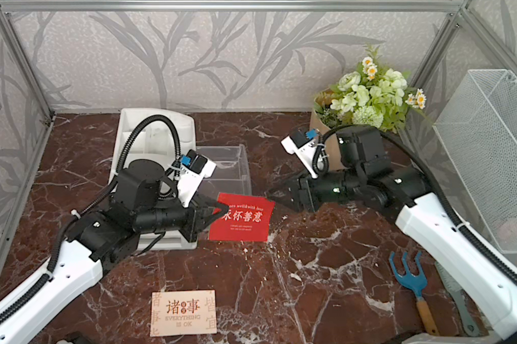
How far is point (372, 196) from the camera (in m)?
0.559
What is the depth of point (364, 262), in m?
0.908
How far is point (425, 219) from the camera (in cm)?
50.4
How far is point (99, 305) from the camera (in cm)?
84.7
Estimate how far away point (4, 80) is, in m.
1.038
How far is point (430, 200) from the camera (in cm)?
52.3
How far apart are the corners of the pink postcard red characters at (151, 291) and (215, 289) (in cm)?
14.5
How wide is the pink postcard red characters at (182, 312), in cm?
9.0
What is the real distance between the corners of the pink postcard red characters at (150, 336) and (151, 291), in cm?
9.2
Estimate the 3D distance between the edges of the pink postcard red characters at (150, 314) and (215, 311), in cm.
14.4
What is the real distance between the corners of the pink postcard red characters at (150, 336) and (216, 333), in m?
0.142
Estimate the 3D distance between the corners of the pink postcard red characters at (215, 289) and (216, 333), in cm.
8.9
